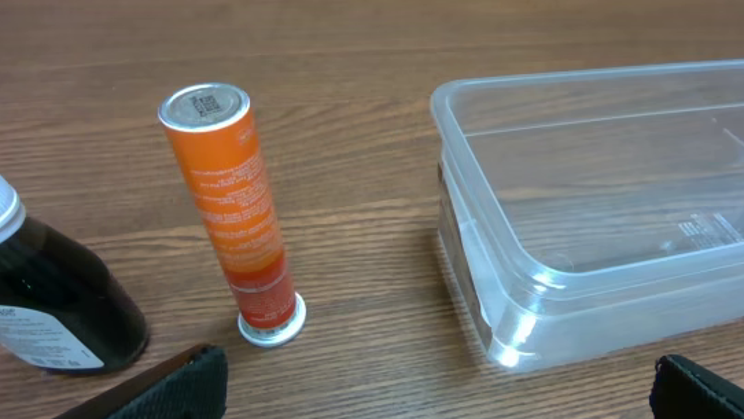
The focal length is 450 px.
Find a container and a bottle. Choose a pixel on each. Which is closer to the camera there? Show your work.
Container: at (660, 186), depth ≈ 34.4 cm
Bottle: at (72, 326), depth ≈ 18.0 cm
Compare the depths: 18.0 < 34.4
Answer: bottle
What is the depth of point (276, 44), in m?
0.437
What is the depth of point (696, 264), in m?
0.185
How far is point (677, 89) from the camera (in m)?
0.291
